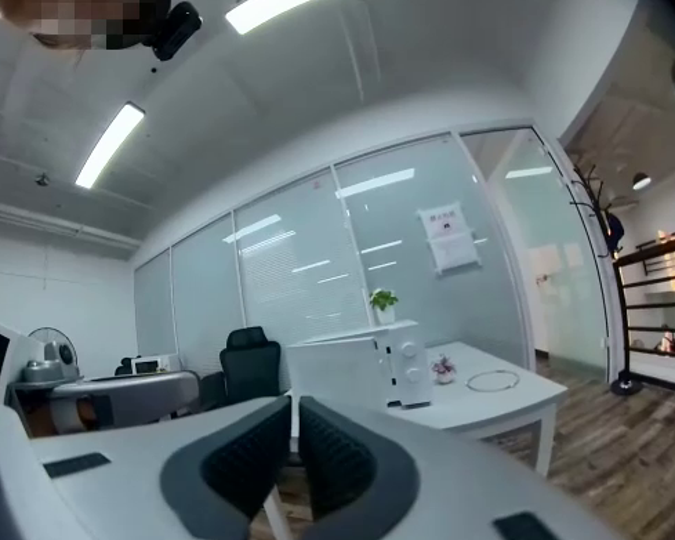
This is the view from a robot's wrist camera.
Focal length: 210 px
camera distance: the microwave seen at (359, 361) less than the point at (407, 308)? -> Yep.
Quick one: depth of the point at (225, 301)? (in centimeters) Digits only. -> 179.0
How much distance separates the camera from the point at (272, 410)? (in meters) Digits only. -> 0.081
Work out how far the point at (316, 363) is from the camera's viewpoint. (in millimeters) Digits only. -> 570
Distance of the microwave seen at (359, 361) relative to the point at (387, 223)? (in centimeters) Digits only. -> 128.6
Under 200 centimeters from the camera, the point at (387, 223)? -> Yep.
